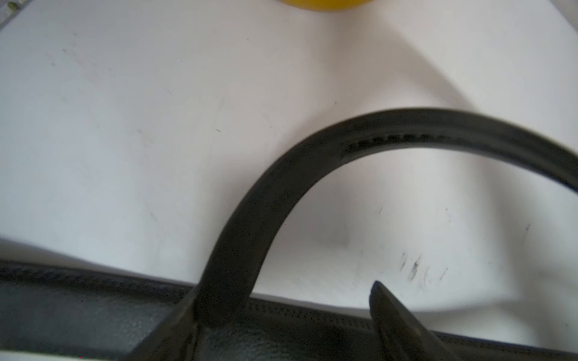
Q: How far away from the fingertips is the black belt located at (x=250, y=218) (cm)? Just the number.
A: 3.6
